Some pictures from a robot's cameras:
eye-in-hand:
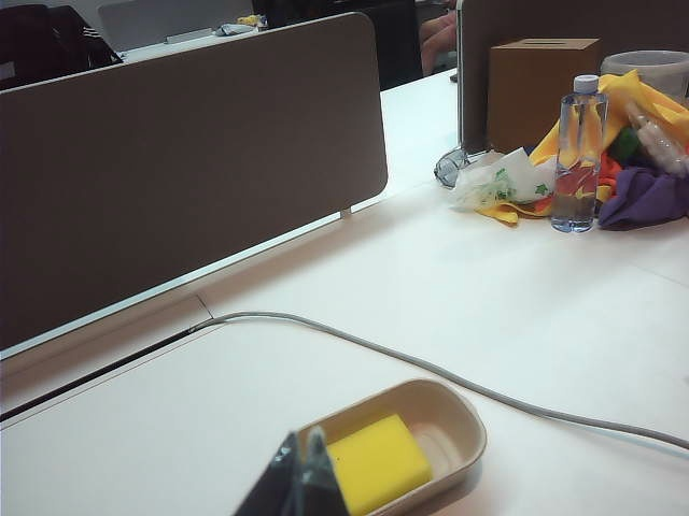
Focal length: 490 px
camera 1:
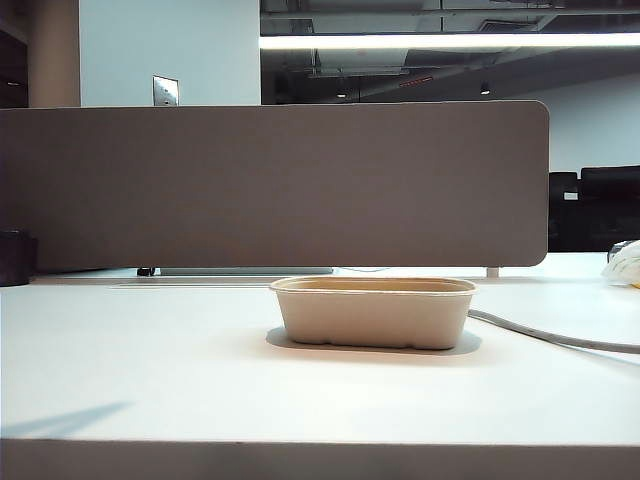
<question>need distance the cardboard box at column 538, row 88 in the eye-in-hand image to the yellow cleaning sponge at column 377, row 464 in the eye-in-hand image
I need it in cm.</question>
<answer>Approx. 76.7 centimeters</answer>
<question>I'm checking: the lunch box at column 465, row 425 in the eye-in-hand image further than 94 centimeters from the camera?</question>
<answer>No</answer>
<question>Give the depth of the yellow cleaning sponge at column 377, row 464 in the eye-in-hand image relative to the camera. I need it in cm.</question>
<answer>Approx. 45.4 centimeters</answer>
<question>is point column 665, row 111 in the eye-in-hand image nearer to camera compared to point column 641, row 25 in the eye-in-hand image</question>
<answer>Yes</answer>
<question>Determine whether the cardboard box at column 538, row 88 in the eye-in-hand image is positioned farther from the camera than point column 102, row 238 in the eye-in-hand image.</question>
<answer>Yes</answer>
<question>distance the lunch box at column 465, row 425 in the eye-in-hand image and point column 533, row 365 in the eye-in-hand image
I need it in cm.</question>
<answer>Approx. 14.7 centimeters</answer>
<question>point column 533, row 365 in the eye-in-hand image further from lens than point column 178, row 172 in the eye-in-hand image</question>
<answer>No</answer>
